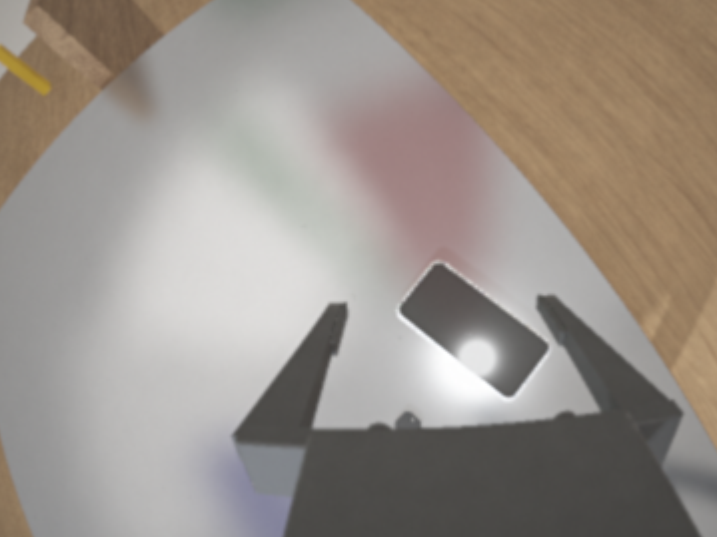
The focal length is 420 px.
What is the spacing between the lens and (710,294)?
94.3 cm

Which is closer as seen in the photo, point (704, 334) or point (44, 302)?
point (44, 302)

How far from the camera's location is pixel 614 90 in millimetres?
1186

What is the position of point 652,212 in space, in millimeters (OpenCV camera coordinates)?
(904, -177, 1058)

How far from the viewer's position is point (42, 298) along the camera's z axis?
2.081 ft

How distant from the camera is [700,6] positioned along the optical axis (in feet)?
3.79

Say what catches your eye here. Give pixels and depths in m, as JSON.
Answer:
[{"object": "phone", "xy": [474, 330], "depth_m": 0.408}, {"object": "key", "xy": [406, 420], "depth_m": 0.409}]

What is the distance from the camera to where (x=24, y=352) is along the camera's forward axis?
0.62 meters

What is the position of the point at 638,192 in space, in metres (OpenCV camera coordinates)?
(0.871, -0.243, 1.086)

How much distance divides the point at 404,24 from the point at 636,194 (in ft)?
3.65

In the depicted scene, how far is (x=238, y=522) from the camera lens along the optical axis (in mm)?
434

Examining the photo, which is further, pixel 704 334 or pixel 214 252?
pixel 704 334

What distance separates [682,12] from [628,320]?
180.5 centimetres

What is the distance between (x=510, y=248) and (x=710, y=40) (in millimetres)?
1738

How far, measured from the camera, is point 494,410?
39.0 centimetres

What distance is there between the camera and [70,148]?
720 millimetres

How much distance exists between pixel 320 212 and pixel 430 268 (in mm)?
153

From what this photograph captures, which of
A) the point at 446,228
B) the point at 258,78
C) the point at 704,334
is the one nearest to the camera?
the point at 446,228
